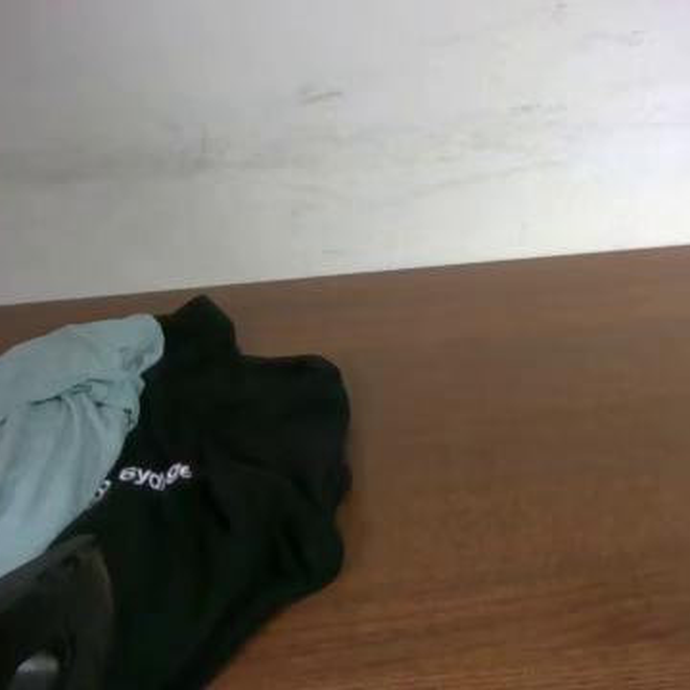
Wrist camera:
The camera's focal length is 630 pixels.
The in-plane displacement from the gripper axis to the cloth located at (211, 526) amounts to 9.9 cm to the left and 13.9 cm down.
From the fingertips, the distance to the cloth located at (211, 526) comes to 23.5 cm.
